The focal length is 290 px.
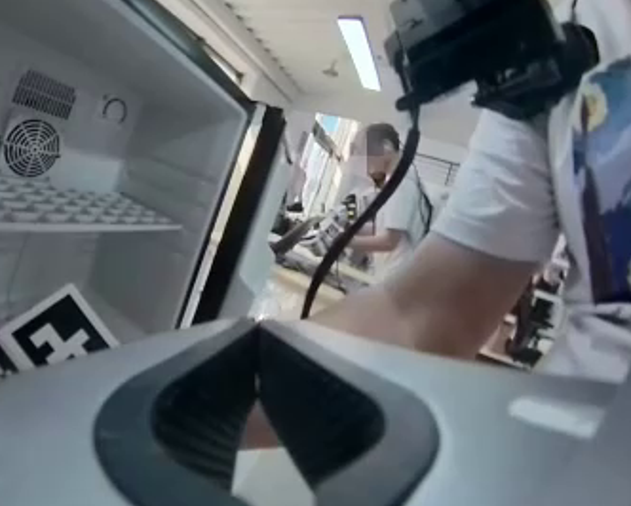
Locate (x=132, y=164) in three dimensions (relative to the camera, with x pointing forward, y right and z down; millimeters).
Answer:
(366, -279, -127)

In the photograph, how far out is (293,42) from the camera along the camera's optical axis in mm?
2568

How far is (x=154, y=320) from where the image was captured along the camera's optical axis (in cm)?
37.5

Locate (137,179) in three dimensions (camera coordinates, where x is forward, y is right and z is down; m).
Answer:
(0.366, -0.264, -0.102)

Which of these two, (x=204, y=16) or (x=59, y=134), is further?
(x=204, y=16)

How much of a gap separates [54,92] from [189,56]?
0.214 m

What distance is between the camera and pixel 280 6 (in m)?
1.947

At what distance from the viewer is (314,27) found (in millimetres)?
2206

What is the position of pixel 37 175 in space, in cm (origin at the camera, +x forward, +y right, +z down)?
(24.5, -34.4, -7.9)

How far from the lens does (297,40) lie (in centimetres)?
251.6

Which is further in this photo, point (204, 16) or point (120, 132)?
point (204, 16)

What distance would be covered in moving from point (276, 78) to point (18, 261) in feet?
12.297

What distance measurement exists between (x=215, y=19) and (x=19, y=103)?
283.3 centimetres

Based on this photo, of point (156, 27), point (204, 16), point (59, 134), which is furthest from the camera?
point (204, 16)

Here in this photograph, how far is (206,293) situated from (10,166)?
308mm

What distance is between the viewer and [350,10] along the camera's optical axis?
1.834 meters

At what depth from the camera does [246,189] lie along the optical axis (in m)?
0.360

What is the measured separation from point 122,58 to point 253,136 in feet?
0.609

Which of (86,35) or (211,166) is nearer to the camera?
(86,35)

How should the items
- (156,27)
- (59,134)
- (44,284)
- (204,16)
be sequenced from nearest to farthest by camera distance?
(156,27) < (59,134) < (44,284) < (204,16)

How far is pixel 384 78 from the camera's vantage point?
2.822 meters

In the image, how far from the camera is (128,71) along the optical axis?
0.234 metres

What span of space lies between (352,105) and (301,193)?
145.4 cm
